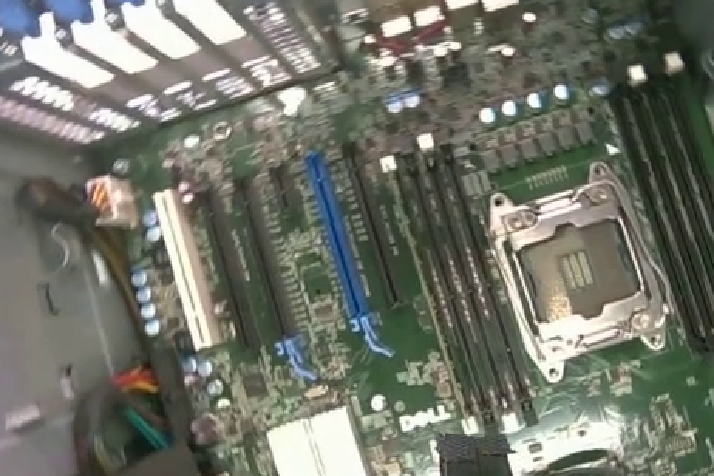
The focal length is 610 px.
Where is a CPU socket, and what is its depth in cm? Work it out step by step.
Location: (584, 278)
Opposite edges: (556, 194), (605, 346)
Size in pixels = √((605 − 556)² + (346 − 194)²) = 160 px
Real size ≈ 8.3 cm
Depth = focal length × real size / size in pixels = 610 × 8.3 / 160 = 31.6 cm
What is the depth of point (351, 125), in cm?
33.2
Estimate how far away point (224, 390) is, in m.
0.326
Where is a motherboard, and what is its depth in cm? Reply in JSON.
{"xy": [478, 232], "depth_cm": 32.4}
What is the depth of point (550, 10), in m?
0.331
